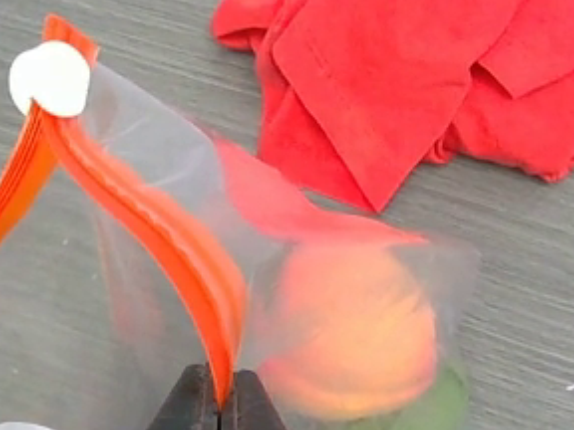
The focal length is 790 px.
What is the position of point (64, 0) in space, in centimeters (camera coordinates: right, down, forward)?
(-13.1, -12.5, 46.3)

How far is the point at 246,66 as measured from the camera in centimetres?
44.6

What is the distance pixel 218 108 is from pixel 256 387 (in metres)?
0.316

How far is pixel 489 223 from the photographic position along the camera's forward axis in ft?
1.336

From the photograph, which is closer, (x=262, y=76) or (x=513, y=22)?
(x=513, y=22)

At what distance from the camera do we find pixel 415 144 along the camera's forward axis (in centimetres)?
39.2

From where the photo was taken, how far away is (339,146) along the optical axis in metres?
0.394

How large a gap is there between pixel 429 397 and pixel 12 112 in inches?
10.48

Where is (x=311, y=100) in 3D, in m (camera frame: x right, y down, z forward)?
(0.011, -0.054, 0.384)

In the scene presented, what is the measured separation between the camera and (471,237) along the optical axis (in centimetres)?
40.3

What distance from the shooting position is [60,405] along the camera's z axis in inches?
13.86

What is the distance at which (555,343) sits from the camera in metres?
0.379

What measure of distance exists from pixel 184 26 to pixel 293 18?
0.109 metres

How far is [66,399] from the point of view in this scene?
354 mm

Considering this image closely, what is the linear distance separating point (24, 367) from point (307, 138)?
7.07 inches

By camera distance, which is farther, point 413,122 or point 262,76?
point 262,76

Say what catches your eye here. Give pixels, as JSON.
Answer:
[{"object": "clear zip-top bag", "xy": [4, 383]}]
